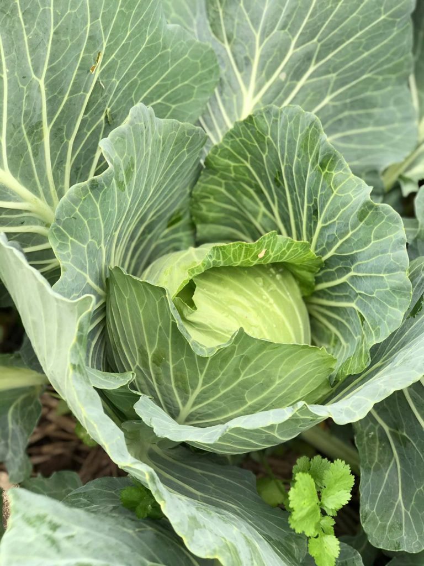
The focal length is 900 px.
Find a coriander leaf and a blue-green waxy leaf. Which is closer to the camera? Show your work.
Coriander leaf: pixel (304, 505), depth ≈ 66.8 cm
Blue-green waxy leaf: pixel (314, 213), depth ≈ 75.2 cm
Comparison: 66.8 < 75.2
Answer: coriander leaf
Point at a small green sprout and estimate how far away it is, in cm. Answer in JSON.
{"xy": [141, 501], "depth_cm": 68.3}
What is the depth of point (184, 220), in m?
0.855
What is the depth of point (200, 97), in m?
0.817
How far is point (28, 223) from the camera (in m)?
0.747
